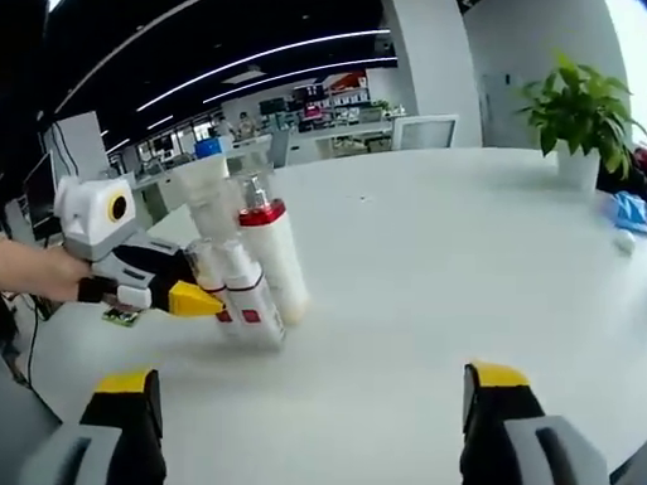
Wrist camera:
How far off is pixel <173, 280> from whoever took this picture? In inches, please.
8.1 inches
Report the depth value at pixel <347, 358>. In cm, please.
22.3 centimeters
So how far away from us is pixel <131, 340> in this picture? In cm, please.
28.1 centimeters
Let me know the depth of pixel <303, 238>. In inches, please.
18.1 inches
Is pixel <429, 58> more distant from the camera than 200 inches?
no
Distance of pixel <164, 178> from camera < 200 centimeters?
no
